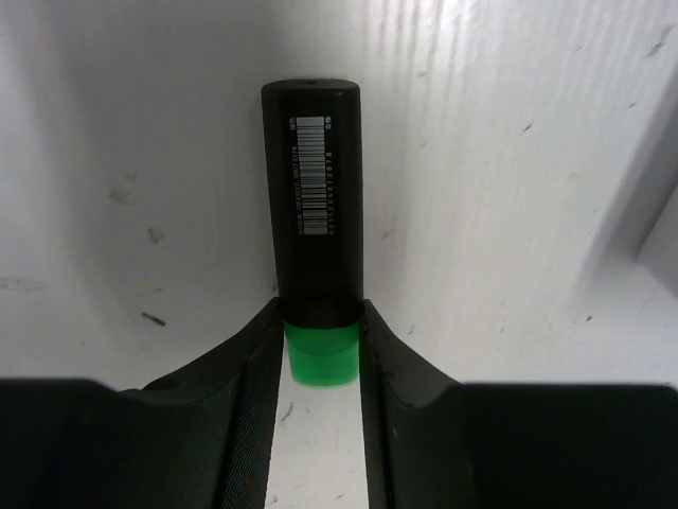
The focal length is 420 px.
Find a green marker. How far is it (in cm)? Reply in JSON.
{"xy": [311, 116], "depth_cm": 9.7}
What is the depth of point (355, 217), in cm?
11.5
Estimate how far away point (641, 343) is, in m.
0.18
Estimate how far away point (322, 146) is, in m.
0.10
